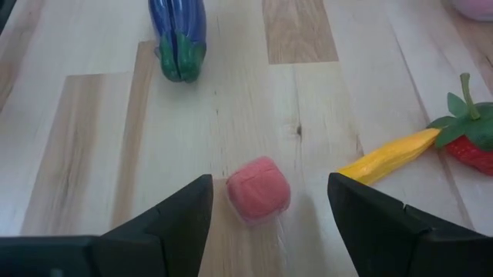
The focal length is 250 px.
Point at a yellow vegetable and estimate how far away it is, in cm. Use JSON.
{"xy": [389, 156], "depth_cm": 12.5}
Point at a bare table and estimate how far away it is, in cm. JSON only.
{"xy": [92, 123], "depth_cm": 14.5}
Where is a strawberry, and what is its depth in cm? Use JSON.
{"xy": [471, 146], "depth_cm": 11.7}
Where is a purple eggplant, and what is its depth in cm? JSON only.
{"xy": [178, 35], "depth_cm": 13.6}
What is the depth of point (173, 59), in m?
0.132
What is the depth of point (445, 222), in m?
0.063
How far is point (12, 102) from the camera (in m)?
0.152
